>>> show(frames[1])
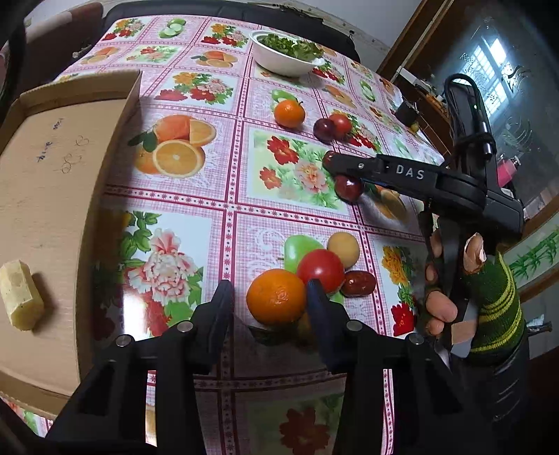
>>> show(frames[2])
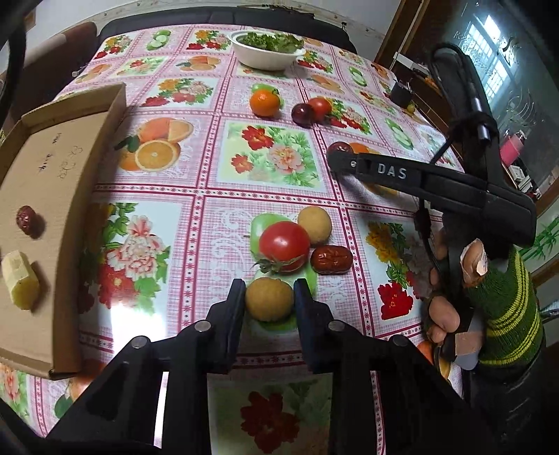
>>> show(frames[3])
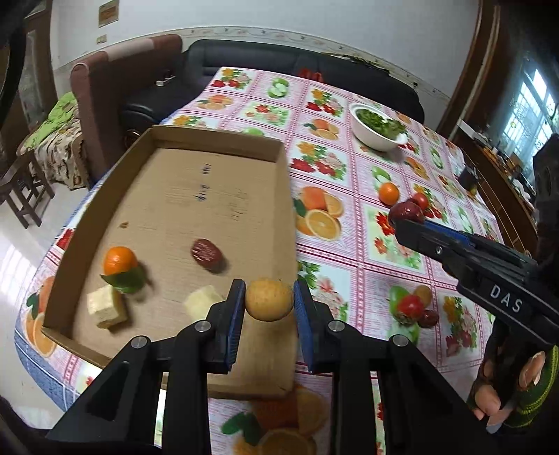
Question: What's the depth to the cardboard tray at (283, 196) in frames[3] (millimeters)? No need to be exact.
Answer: It's 240 mm away.

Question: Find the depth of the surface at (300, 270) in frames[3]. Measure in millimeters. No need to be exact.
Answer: It's 213 mm away.

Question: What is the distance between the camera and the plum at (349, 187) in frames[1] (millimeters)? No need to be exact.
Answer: The plum at (349, 187) in frames[1] sits about 192 mm away.

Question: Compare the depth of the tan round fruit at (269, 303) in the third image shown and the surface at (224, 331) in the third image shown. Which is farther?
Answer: The tan round fruit at (269, 303) in the third image shown, it's more distant.

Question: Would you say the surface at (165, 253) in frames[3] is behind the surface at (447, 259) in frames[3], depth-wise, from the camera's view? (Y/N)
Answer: Y

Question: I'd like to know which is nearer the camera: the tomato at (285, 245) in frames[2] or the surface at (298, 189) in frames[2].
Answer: Closer: the tomato at (285, 245) in frames[2]

